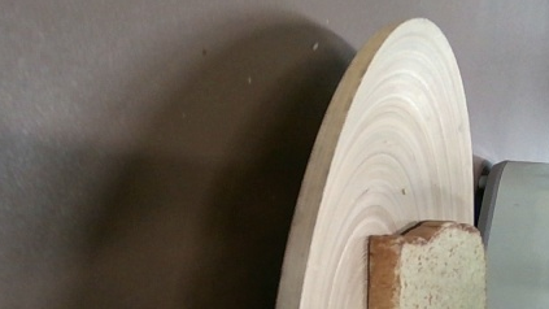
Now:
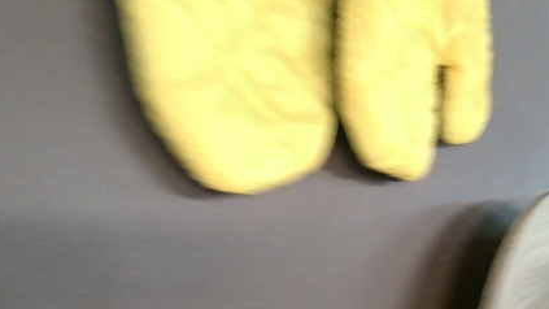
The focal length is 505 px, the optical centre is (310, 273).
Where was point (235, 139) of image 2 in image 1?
out of view
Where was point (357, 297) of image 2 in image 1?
[17, 42]
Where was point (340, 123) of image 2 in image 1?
out of view
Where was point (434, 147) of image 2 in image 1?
out of view
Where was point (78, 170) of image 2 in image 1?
out of view
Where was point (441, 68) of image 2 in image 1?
out of view
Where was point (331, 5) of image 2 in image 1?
out of view
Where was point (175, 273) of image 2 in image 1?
out of view
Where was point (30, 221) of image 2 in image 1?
out of view
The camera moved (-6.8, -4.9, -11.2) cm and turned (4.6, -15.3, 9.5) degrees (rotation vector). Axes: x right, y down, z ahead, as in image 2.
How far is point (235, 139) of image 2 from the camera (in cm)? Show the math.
In image 1: out of view, so can't triangulate
Depth by eye ~ 17.9 cm
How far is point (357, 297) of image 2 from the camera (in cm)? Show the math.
In image 1: (17, 42)
Lens distortion: small
Corrected for the turn = (17, 42) rotated by (-4.6, 15.3, -9.5) degrees = (156, 145)
Parallax in x = 156 - 357 = -201 px
Pixels from centre = 156 - 310 = -154 px
Depth = (focal length * move right - pixels from centre * move ahead) / parallax = (505 * (-6.8) - (-154) * (-11.2)) / (-201) = (-3434 - 1724.8) / (-201) = -5158.8 / (-201) = 25.7 cm
